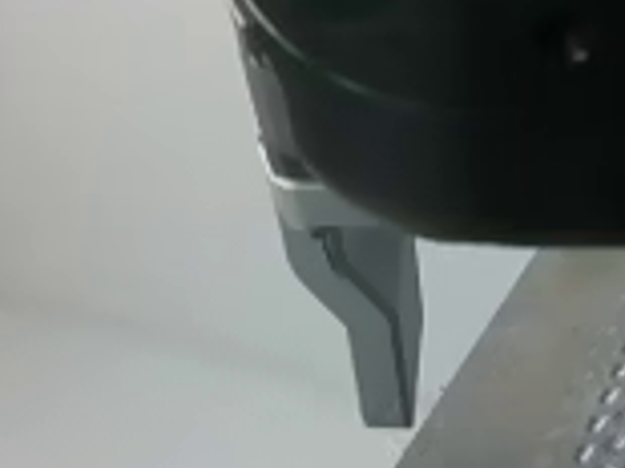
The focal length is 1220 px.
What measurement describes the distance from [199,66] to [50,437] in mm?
493

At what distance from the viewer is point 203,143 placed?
1577 mm

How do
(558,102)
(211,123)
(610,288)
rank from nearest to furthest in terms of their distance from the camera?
(558,102), (610,288), (211,123)

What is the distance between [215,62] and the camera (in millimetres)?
1509

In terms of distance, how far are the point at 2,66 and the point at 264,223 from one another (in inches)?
14.96

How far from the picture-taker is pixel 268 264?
5.329 feet

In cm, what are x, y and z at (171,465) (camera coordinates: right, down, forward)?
(-17.0, 28.3, 153.5)

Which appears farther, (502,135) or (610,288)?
(610,288)

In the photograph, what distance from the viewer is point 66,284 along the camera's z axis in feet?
5.901

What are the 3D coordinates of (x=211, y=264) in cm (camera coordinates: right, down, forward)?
(-13.0, 4.1, 166.5)

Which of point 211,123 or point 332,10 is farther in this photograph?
point 211,123

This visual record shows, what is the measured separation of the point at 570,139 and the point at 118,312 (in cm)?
172.7

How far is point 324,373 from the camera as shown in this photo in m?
1.669

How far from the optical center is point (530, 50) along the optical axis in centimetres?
8.0

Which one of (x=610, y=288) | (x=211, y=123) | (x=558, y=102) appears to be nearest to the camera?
(x=558, y=102)

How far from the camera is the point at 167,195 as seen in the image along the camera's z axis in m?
1.643

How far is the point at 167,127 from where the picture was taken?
158.8 cm

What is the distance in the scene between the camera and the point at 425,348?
5.187ft

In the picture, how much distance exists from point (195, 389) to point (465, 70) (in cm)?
162.1

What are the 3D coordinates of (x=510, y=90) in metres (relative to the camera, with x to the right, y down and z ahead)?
(0.013, -0.010, 0.082)
